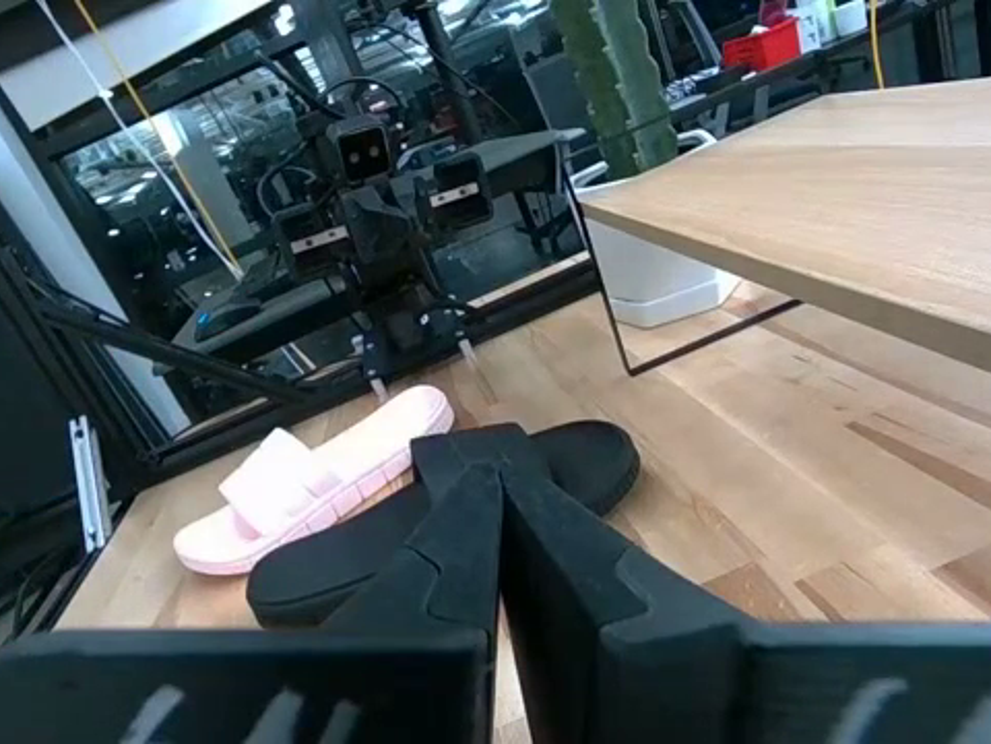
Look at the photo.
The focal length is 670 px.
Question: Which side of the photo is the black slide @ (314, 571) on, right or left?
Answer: left

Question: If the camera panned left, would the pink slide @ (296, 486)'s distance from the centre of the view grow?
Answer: no

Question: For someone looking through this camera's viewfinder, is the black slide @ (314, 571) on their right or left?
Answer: left

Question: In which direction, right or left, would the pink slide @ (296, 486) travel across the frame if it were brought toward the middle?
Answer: right

